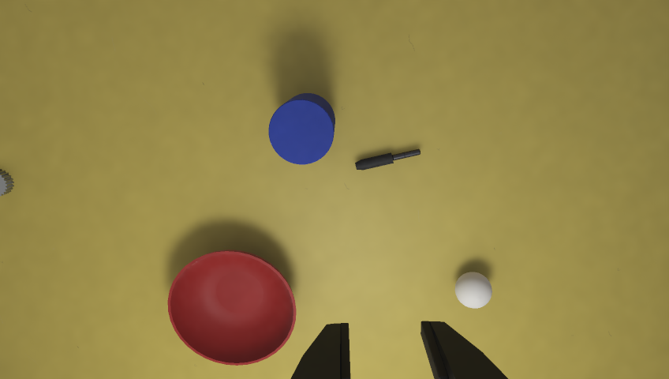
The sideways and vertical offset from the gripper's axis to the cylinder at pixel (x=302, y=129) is 0.045 metres left and 0.016 metres up.
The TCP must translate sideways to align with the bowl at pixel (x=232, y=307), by 0.139 metres left.
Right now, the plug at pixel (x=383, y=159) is 0.355 metres from the gripper tips.
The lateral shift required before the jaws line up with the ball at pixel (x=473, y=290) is 0.133 metres right.
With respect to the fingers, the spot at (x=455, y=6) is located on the right.
